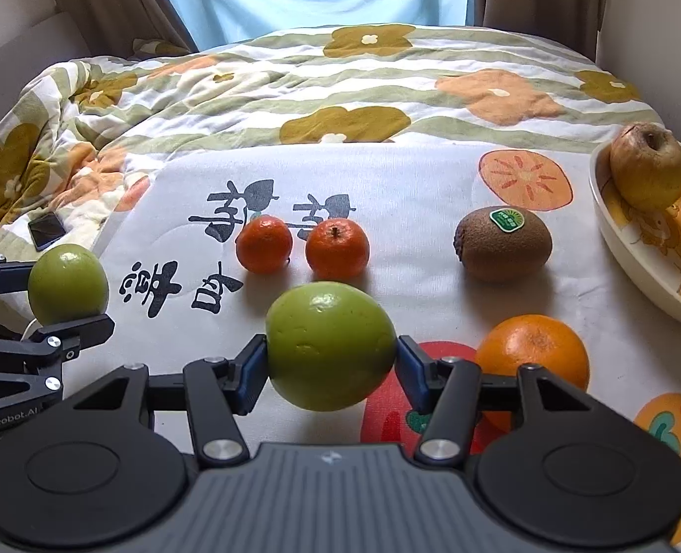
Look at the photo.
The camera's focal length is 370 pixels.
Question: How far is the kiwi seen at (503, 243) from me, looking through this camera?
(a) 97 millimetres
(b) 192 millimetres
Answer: b

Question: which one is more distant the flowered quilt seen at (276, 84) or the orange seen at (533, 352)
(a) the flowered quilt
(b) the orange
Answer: a

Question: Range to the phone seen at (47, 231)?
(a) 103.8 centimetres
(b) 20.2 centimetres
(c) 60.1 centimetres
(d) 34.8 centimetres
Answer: c

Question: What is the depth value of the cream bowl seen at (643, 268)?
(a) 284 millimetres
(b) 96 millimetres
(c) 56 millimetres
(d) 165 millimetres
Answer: d

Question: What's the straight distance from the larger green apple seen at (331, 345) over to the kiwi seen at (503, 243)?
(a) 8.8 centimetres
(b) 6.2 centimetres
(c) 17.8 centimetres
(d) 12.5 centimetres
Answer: d

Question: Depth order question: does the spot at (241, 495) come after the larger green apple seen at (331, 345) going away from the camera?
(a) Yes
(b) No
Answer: b

